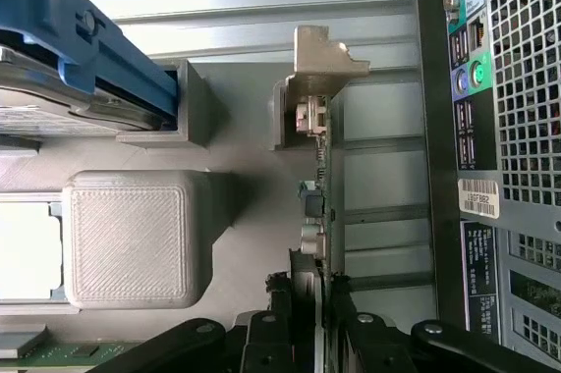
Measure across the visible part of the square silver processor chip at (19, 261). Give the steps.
Actual size: about 5.2 cm
Edges: (19, 202), (19, 299)
Size in the image = 299 - 202 = 97 px
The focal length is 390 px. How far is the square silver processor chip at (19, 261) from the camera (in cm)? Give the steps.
Depth = focal length * actual size / size in the image = 390 * 5.2 / 97 = 20.9 cm
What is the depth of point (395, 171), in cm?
22.3
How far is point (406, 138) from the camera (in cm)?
22.2
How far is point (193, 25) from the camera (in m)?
0.220
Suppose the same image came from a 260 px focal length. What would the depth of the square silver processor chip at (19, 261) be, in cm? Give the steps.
Depth = focal length * actual size / size in the image = 260 * 5.2 / 97 = 13.9 cm
